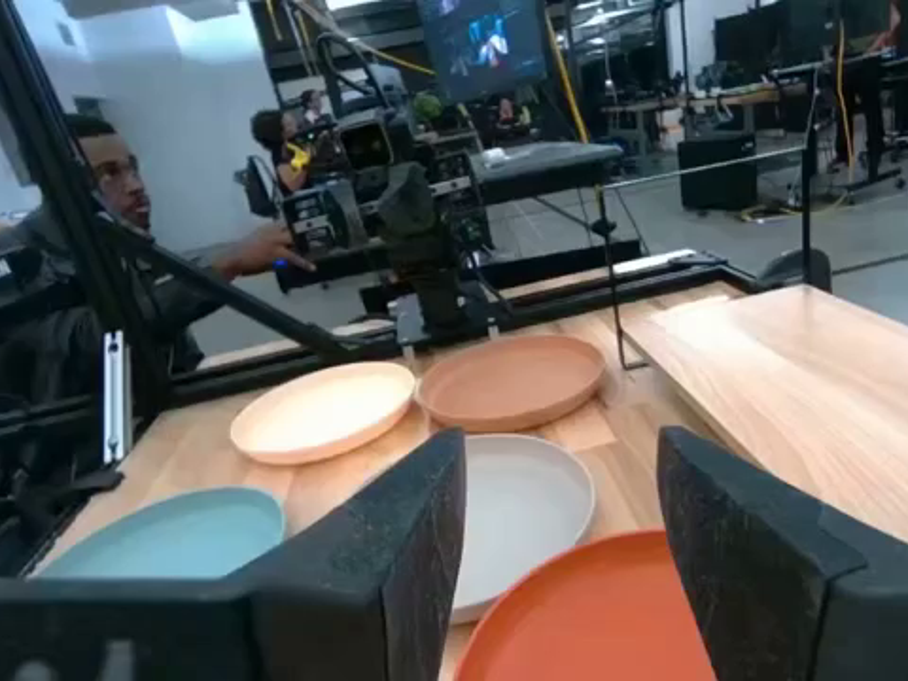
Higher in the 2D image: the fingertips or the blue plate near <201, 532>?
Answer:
the fingertips
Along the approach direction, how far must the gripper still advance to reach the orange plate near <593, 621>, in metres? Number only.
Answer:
0.151
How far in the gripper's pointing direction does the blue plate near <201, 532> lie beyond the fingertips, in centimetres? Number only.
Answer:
28.6
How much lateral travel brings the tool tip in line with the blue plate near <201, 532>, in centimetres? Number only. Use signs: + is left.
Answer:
+24.6
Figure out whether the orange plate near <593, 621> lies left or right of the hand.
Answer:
right
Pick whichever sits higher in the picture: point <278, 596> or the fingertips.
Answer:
the fingertips
